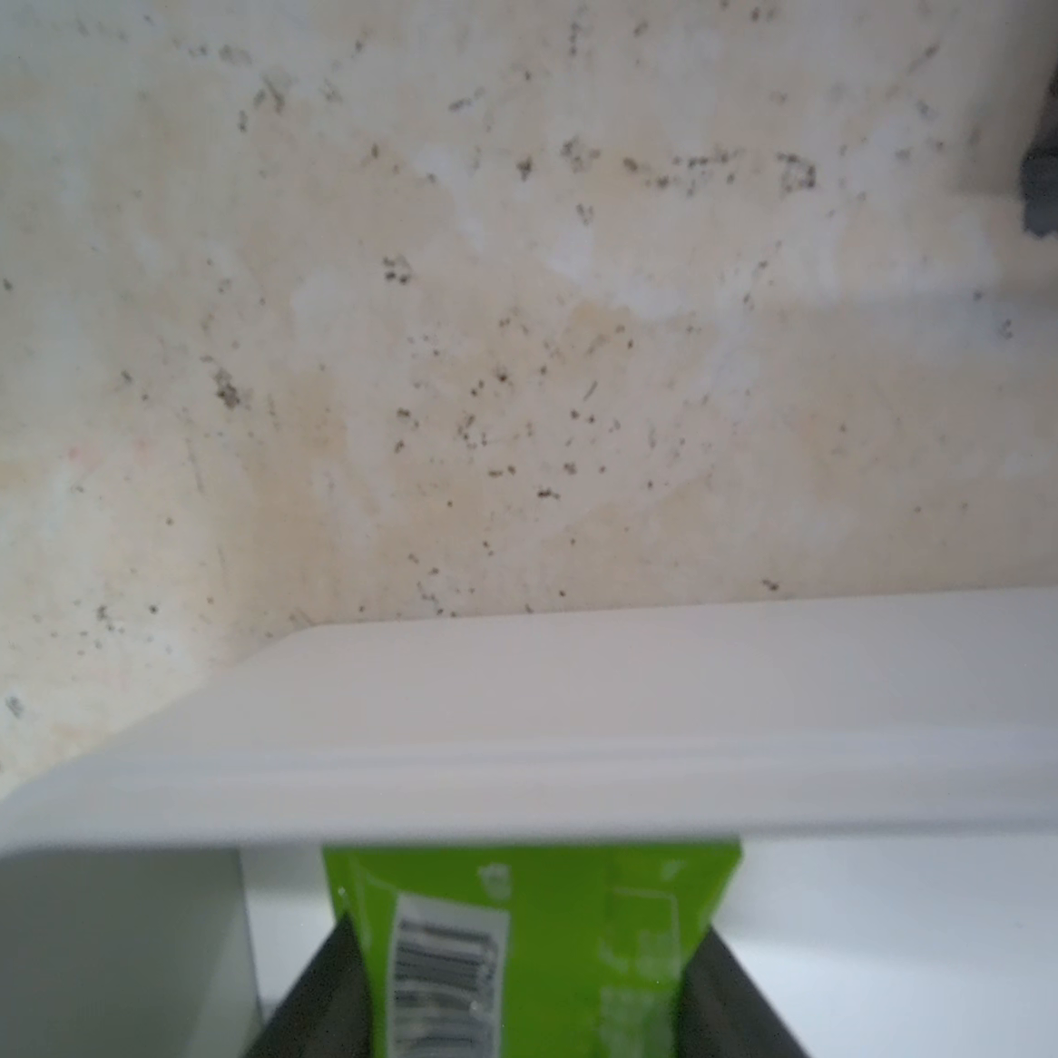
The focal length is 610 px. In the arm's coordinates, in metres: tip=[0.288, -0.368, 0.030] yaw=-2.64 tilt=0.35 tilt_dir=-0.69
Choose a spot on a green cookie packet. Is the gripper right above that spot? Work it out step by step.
Green cookie packet: pixel (554, 896)
Where the gripper would land: (493, 903)
Error right in the image ≈ 0.010 m
Error up in the image ≈ 0.018 m
Image right, in the arm's axes = (cos(yaw), sin(yaw)) = (cos(-2.64), sin(-2.64)) = (-0.877, -0.481)
Image up, in the arm's axes = (-sin(yaw), cos(yaw)) = (0.481, -0.877)
Move = error right × image right + error up × image up = 0.010 × (-0.877, -0.481) + 0.018 × (0.481, -0.877) = (0.000, -0.021) m
Goal = tip + move = (0.288, -0.368) + (0.000, -0.021) = (0.288, -0.389) m
Distance to move = √(0.000² + (-0.021)²) = 0.021 m
Lined up (within 0.02 m)? 0.021 ≥ 0.02, so no
